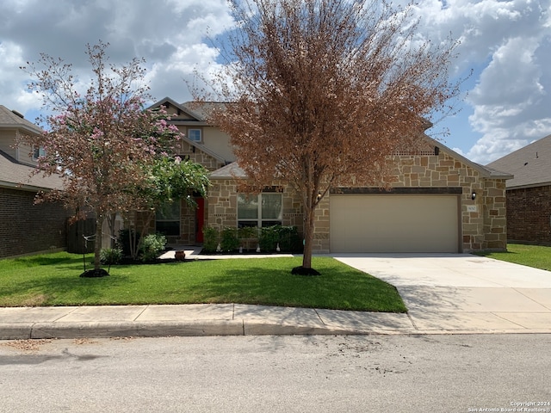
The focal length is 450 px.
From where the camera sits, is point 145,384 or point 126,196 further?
point 126,196

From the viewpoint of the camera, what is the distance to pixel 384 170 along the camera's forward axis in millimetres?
10859

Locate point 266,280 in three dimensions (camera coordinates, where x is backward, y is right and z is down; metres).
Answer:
(-9.99, -0.20, 1.64)

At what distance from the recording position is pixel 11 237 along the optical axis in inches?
578

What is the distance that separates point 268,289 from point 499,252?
11.5 metres

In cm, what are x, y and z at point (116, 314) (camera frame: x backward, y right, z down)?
(-720, -256, 174)

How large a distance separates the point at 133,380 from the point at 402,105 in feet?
25.1

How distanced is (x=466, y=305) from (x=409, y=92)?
185 inches

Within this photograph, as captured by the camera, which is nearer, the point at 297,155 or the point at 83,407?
the point at 83,407

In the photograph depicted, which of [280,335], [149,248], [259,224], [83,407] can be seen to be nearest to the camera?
[83,407]

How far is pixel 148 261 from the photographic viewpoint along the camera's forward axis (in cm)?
1398

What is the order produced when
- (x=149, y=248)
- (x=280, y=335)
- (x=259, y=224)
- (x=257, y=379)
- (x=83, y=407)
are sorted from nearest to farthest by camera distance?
1. (x=83, y=407)
2. (x=257, y=379)
3. (x=280, y=335)
4. (x=149, y=248)
5. (x=259, y=224)

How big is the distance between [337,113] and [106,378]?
6685mm

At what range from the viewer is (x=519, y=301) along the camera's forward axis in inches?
339

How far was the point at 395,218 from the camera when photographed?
56.3 ft

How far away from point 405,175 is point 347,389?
13484 mm

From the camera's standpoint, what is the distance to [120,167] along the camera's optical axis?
1005cm

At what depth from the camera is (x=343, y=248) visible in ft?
56.0

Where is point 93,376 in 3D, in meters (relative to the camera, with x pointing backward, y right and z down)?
(-4.86, -1.98, 1.85)

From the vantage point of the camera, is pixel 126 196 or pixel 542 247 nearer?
pixel 126 196

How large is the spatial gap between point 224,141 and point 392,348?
18.2 metres

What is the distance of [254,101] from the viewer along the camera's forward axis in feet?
33.9

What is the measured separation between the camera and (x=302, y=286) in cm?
916
